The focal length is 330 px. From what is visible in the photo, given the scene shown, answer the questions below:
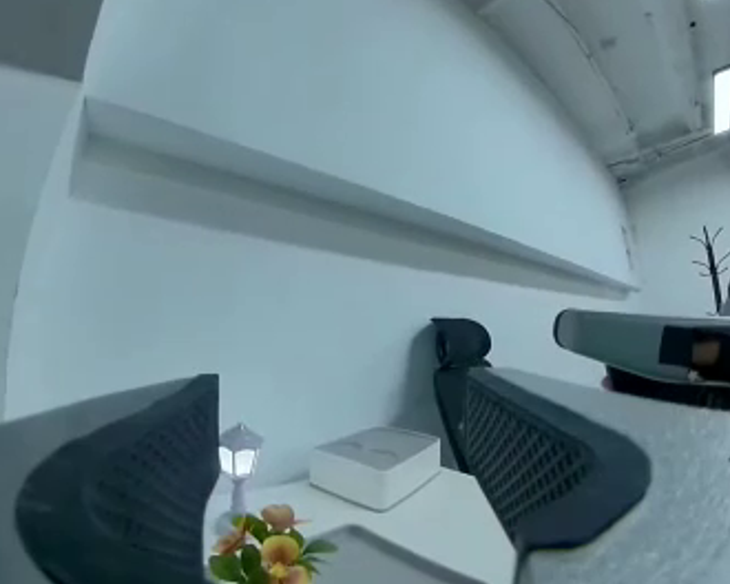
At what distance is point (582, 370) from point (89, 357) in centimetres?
284.1

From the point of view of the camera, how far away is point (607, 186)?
11.278 ft

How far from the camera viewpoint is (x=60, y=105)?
1.230 ft

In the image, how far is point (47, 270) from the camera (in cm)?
48.9

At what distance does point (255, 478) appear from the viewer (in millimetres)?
760

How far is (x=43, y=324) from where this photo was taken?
497 millimetres

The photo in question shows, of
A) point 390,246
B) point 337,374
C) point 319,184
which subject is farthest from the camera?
point 390,246

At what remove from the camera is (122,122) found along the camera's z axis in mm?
513

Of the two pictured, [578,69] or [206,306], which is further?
[578,69]

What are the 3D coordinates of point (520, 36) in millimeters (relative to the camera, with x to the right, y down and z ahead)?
(1202, -1817, 1885)

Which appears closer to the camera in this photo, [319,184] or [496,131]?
[319,184]

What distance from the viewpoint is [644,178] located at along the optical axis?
4.09 metres

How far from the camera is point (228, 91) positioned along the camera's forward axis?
60.7 cm

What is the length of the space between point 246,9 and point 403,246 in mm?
888

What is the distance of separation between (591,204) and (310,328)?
291.0 centimetres

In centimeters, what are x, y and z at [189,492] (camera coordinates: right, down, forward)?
(-4.4, 5.4, 7.9)

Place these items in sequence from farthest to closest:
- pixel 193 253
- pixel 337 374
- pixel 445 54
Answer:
1. pixel 445 54
2. pixel 337 374
3. pixel 193 253

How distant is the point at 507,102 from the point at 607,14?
1.51 meters

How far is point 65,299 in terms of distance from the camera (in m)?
0.53

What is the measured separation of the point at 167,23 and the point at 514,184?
5.043 ft

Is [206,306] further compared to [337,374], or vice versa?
[337,374]

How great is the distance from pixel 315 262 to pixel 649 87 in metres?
4.01

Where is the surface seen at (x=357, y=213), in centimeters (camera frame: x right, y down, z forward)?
(-2.3, -24.6, 103.3)
